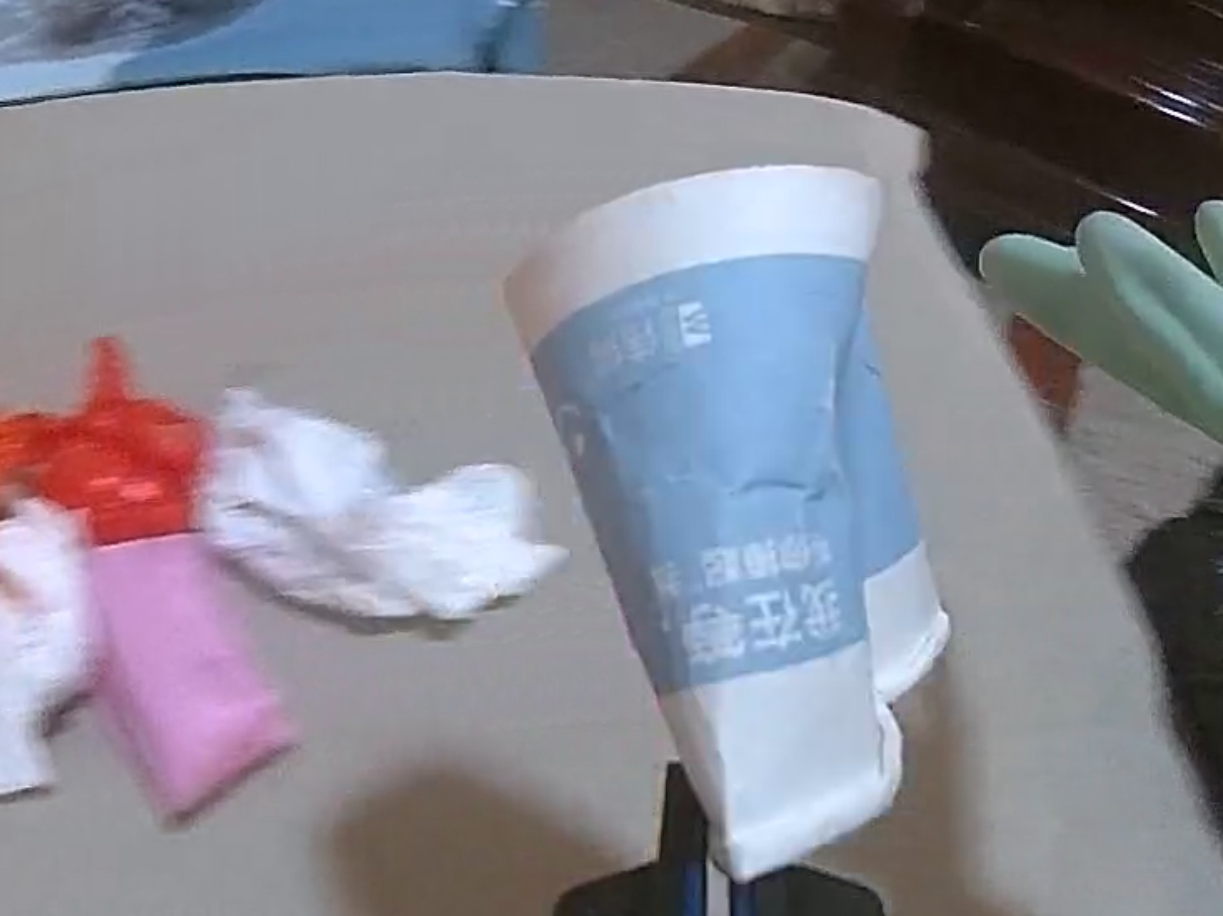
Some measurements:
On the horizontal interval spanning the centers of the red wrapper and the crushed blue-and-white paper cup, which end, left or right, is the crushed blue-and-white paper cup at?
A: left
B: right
B
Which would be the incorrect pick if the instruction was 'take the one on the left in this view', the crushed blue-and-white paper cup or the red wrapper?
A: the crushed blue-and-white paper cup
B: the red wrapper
A
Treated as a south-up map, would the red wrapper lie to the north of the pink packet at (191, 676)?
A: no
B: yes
A
